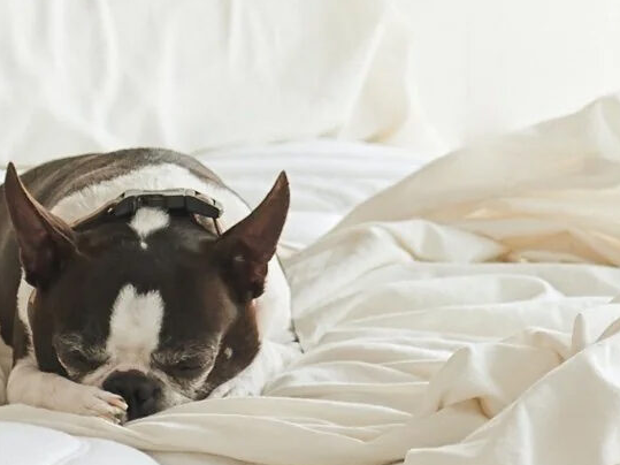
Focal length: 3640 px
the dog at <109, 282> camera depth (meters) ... 2.19
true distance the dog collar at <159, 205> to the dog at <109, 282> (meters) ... 0.08
